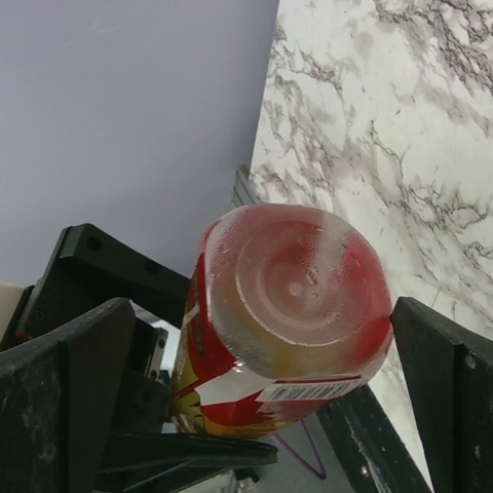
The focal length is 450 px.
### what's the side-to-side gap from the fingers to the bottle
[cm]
right 0.8 cm

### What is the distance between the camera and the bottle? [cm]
13.2 cm

